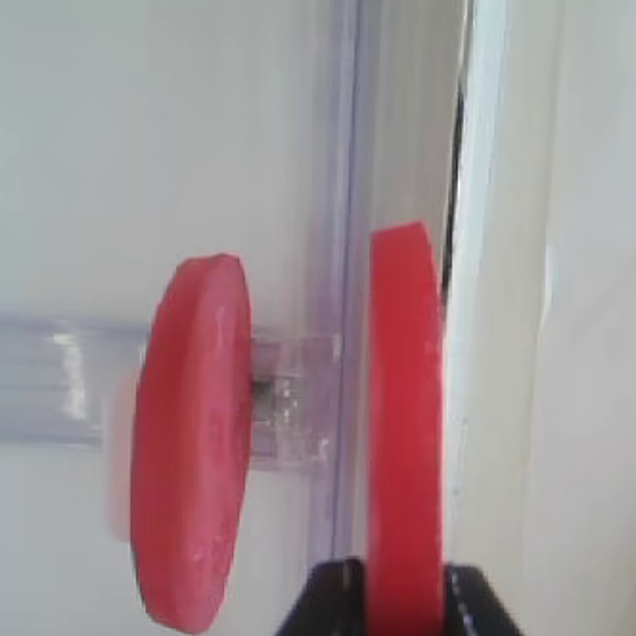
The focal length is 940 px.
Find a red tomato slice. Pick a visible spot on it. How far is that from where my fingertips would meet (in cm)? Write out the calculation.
Where the fingertips would meet: at (401, 605), depth ~ 12.1 cm
Red tomato slice: at (192, 395), depth ~ 16.6 cm
Forward = object depth - fingertip depth = 16.6 - 12.1 = 4.5 cm
Right of the fingertips ~ -3.7 cm
Down from the fingertips ~ -2.7 cm
Straight-line distance = sqrt(forward**2 + right**2 + down**2) = sqrt(4.5**2 + (-3.7)**2 + (-2.7)**2) = 6.4 cm
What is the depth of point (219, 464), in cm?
19.2
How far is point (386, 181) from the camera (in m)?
0.23
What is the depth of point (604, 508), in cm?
25.6
